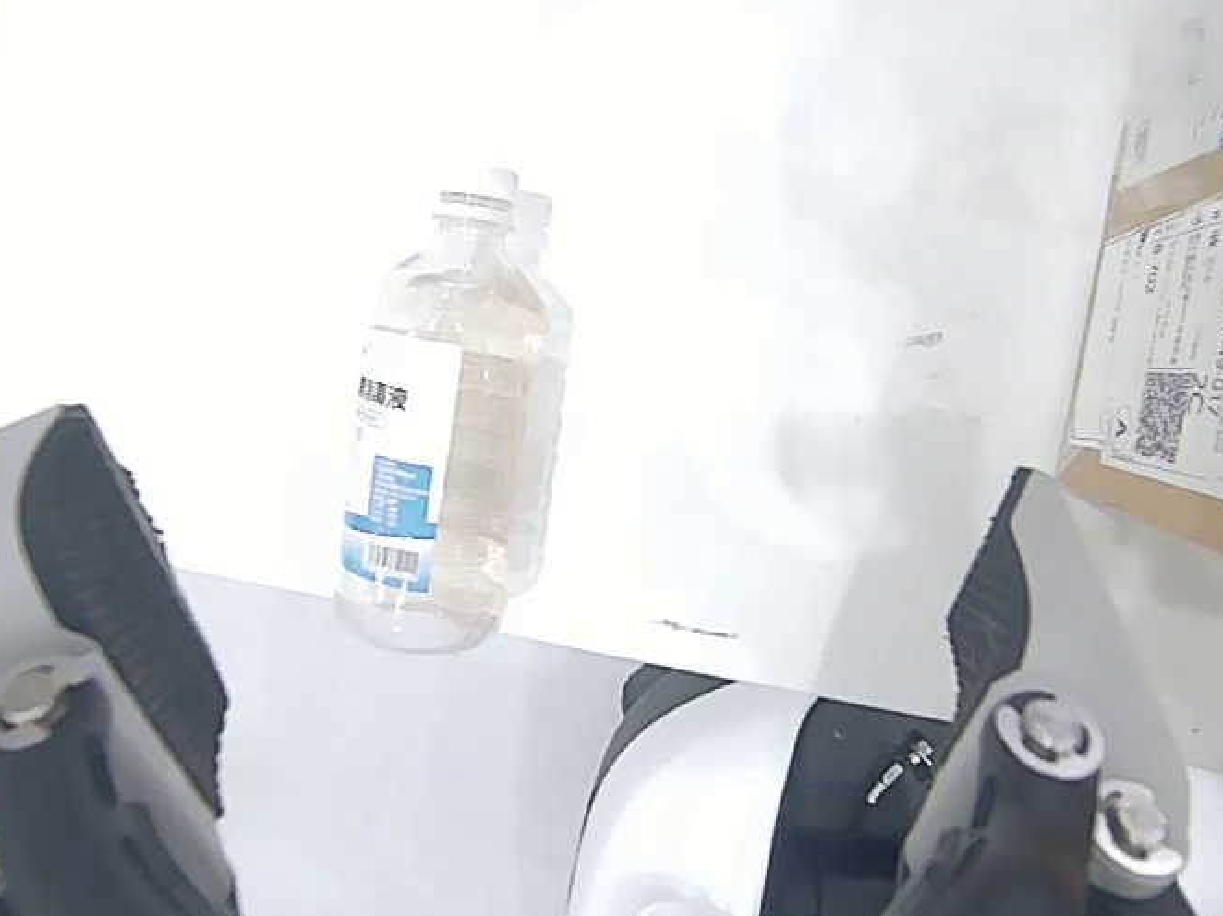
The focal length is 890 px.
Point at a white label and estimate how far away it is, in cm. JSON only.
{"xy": [403, 375], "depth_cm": 31.2}
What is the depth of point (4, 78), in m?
0.396
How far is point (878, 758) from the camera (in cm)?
71.6
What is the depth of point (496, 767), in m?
1.004
